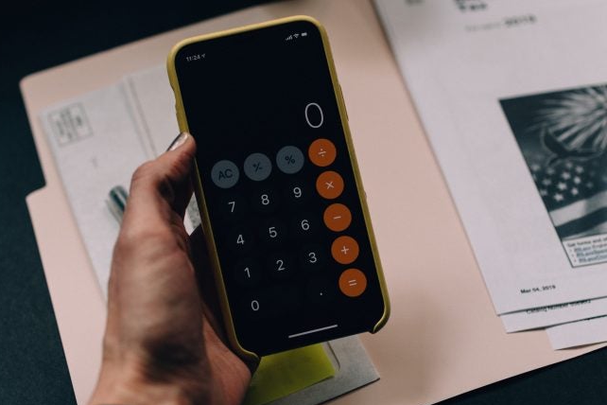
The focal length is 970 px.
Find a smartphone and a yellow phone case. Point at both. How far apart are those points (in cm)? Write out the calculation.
Smartphone: at (279, 186), depth: about 43.2 cm
Yellow phone case: at (200, 191), depth: about 42.6 cm
Offset in the image plane: about 3.5 cm
Depth offset = 43.2 - 42.6 = 0.6 cm
Straight-line distance = sqrt(offset in the image plane^2 + depth offset^2) = sqrt(3.5^2 + 0.6^2) = 3.6 cm
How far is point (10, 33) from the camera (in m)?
0.586
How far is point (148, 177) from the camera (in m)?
0.413
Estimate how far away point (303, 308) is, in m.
0.427
